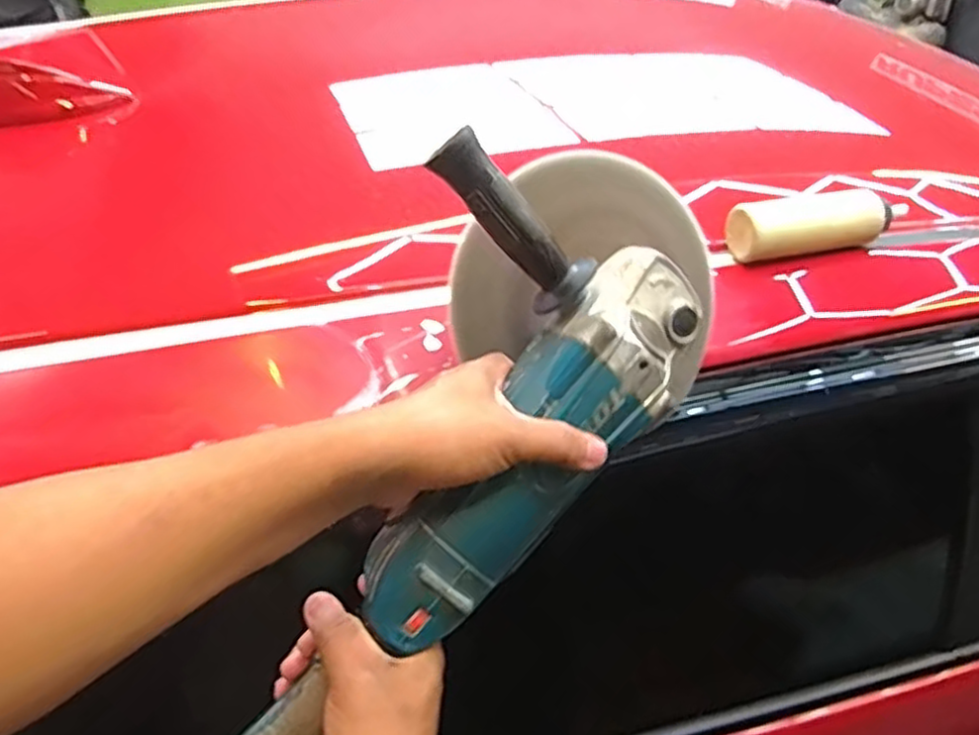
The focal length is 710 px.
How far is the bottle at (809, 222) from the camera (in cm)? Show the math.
Edge pixels: (724, 235), (893, 209)
Physical size ≈ 16.4 cm
Size in pixels = √((893 − 724)² + (235 − 209)²) = 171 px
Distance = focal length × physical size ÷ size in pixels = 710 × 16.4 ÷ 171 = 68.1 cm
